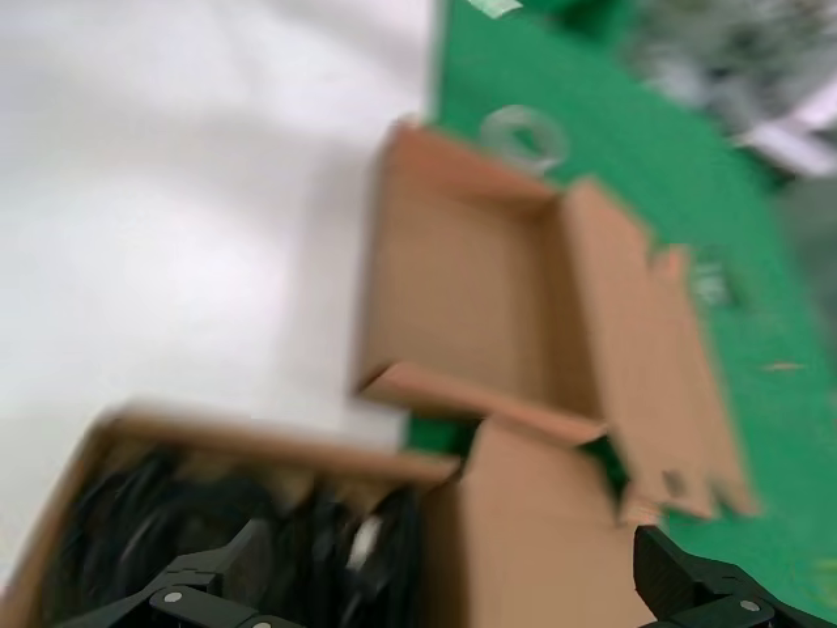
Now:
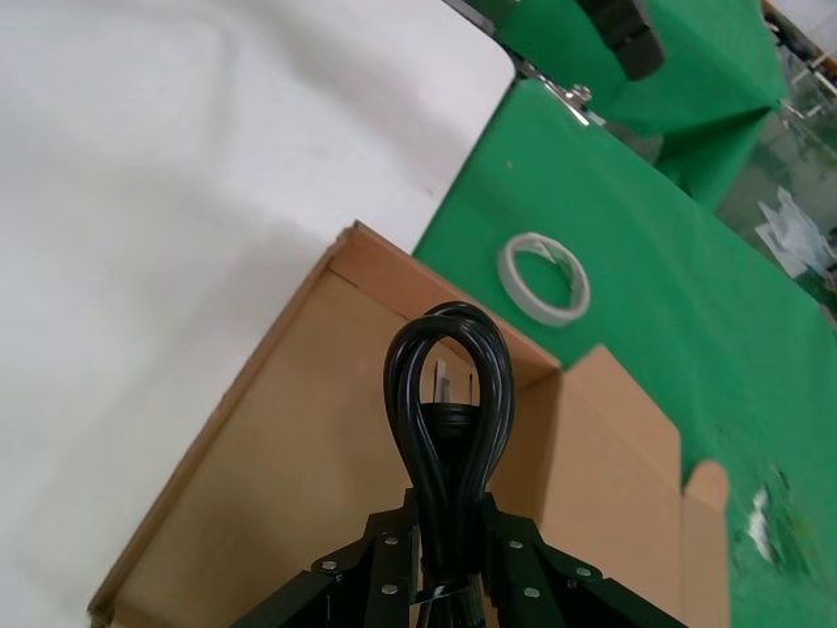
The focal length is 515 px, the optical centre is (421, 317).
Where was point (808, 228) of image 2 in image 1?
[692, 72]
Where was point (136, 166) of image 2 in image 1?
[214, 118]
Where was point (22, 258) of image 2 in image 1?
[182, 199]
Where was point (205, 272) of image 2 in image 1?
[299, 184]
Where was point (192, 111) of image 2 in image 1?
[227, 67]
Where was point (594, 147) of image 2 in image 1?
[516, 31]
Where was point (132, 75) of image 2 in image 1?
[171, 46]
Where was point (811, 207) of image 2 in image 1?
[685, 54]
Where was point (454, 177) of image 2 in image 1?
[427, 79]
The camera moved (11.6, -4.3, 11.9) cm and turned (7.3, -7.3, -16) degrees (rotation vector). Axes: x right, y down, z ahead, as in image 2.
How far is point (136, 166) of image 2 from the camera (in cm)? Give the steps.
Match in image 1: (214, 118)
Lens distortion: small
With the camera's turn undone = (214, 118) rotated by (-7.3, 7.3, 16) degrees = (342, 159)
Disparity in x = 342 - 136 = 206 px
Pixels from centre = 342 - 421 = -79 px
Depth = (focal length × move right - pixels from centre × move ahead) / disparity = (515 × 11.6 - (-79) × 11.9) / 206 = (5974 - (-940.1)) / 206 = 6914.1 / 206 = 33.6 cm
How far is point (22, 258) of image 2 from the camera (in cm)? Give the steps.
Match in image 1: (182, 199)
Lens distortion: small
With the camera's turn undone = (182, 199) rotated by (-7.3, 7.3, 16) degrees = (291, 222)
Disparity in x = 291 - 22 = 269 px
Pixels from centre = 291 - 421 = -130 px
Depth = (focal length × move right - pixels from centre × move ahead) / disparity = (515 × 11.6 - (-130) × 11.9) / 269 = (5974 - (-1547)) / 269 = 7521 / 269 = 28.0 cm
